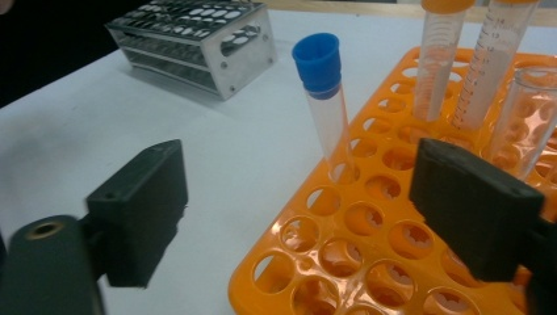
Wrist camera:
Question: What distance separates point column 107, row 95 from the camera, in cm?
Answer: 41.9 cm.

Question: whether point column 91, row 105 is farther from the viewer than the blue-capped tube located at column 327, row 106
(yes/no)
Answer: Yes.

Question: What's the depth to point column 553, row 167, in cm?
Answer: 13.6 cm.

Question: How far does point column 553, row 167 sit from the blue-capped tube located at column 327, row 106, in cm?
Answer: 11.7 cm.

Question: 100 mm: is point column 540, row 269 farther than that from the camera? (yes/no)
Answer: No.

